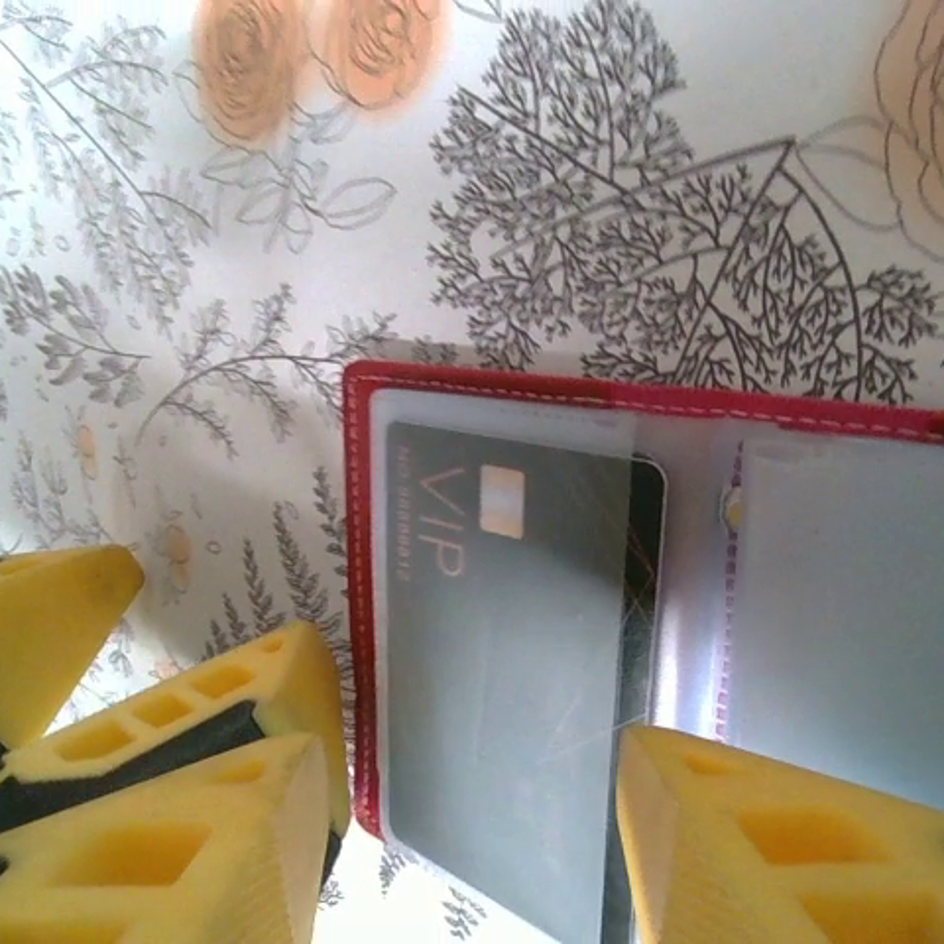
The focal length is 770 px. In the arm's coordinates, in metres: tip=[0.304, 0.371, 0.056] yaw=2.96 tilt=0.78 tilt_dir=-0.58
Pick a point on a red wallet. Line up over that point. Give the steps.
Red wallet: at (360, 590)
Spot straight below the gripper: (633, 665)
Offset right in the picture ≈ -0.065 m
Offset up in the picture ≈ -0.001 m
Picture right, in the arm's axes = (cos(yaw), sin(yaw)) = (cos(2.96), sin(2.96)) = (-0.984, 0.181)
Picture up, in the arm's axes = (-sin(yaw), cos(yaw)) = (-0.181, -0.984)
Move = offset right · picture right + offset up · picture up = -0.065 · (-0.984, 0.181) + (-0.001) · (-0.181, -0.984) = (0.064, -0.011) m
Target = tip + move = (0.304, 0.371) + (0.064, -0.011) = (0.368, 0.360) m
Length of the move = √(0.064² + (-0.011)²) = 0.065 m
Lined up before moving (within 0.02 m)? 0.065 ≥ 0.02, so no
